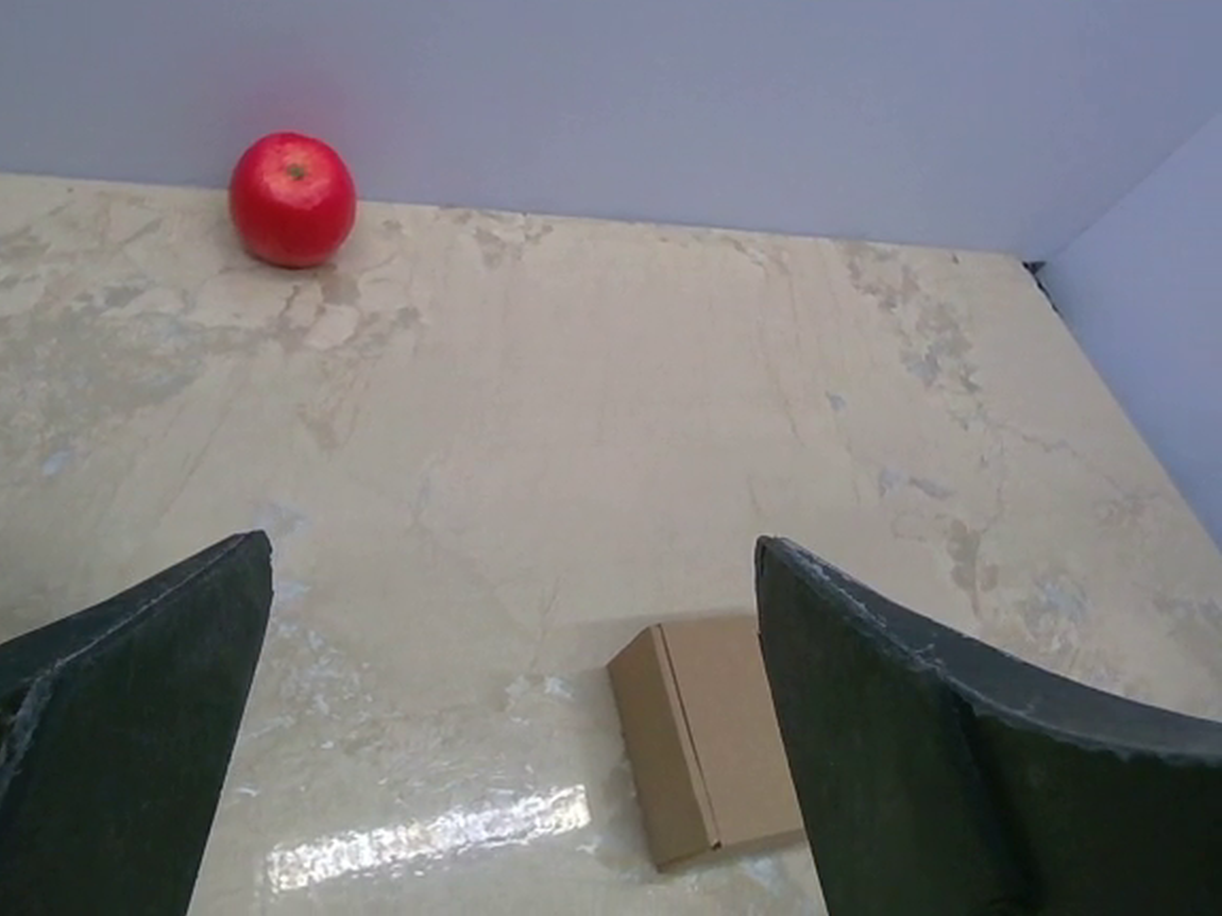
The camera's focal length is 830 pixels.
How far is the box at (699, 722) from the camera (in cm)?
35.9
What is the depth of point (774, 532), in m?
0.54
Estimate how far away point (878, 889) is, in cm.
9.3
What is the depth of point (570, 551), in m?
0.48
